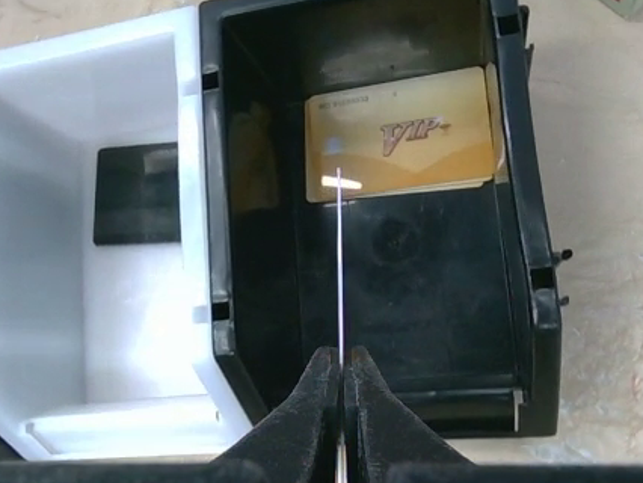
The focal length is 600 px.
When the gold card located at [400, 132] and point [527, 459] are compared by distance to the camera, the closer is point [527, 459].
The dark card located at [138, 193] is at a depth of 32.1 cm.
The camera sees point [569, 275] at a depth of 25.9 cm.
